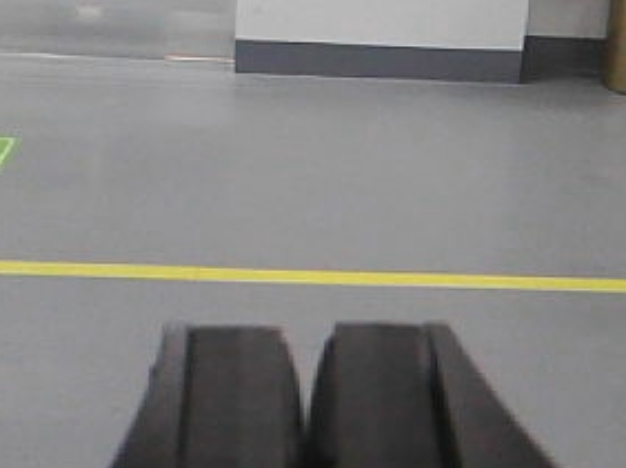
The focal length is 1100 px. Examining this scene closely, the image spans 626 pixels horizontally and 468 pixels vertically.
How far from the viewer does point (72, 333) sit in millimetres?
1961

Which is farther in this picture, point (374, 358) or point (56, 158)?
point (56, 158)

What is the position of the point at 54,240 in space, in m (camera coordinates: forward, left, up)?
(2.294, 0.538, -0.013)

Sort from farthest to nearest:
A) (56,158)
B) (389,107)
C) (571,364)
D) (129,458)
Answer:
(389,107) → (56,158) → (571,364) → (129,458)

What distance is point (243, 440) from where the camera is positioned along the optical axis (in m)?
0.101

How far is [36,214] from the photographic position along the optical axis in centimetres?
241.4

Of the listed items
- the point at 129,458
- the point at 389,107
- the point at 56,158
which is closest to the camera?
the point at 129,458

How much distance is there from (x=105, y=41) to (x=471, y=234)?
5.177 ft

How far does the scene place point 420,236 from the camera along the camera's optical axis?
2.427m

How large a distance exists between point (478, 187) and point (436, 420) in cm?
264.6

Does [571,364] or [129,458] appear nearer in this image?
[129,458]

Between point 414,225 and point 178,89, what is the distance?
1.122 m

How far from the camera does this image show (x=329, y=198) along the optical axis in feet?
8.498

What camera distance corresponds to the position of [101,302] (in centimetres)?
207.4

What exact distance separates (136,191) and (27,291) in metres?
0.528

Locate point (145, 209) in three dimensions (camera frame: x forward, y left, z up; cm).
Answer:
(247.4, 37.9, 5.6)

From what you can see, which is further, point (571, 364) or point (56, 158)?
point (56, 158)

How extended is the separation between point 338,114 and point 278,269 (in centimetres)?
103.2

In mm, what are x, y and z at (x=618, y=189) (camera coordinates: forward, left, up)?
(2759, -760, 113)

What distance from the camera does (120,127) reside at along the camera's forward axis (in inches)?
115.96

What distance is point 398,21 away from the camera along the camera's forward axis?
3.475 m

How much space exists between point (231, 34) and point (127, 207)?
3.862ft

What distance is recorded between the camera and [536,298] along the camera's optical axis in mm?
2188
